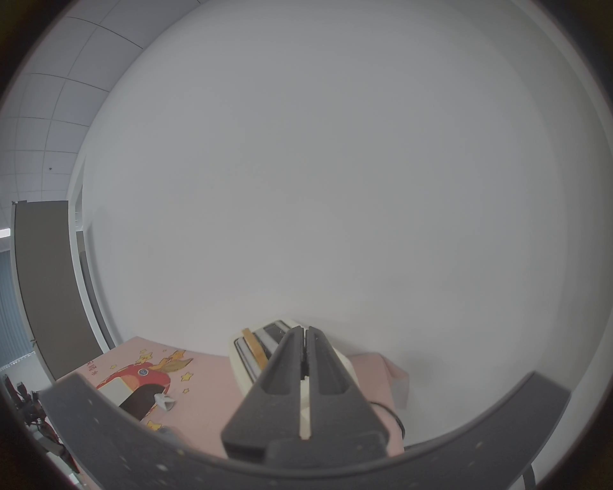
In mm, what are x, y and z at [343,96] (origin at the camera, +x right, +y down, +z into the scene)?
(83, -331, 289)

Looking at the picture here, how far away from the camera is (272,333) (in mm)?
267

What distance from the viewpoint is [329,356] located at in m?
0.07

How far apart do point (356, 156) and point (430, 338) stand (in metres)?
0.45

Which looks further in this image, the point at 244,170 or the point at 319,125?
the point at 244,170

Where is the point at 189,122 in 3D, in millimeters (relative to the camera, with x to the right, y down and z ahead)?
(-343, -357, 352)

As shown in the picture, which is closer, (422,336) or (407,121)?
(407,121)

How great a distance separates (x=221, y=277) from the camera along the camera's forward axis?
39.0 cm

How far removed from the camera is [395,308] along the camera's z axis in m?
0.32

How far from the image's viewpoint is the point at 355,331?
0.34 meters

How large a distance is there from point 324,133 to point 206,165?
305mm

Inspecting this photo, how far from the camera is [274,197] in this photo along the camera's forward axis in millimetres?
344

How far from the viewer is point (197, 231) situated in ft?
1.30

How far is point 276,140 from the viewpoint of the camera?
0.33 meters

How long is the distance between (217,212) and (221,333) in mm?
343

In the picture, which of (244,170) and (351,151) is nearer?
(351,151)

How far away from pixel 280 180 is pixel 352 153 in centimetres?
16.1

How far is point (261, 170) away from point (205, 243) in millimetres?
236

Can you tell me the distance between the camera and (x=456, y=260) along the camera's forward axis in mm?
279

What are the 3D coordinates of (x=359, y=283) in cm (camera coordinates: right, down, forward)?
(10.9, 7.9, 32.6)

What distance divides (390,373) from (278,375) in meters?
0.45
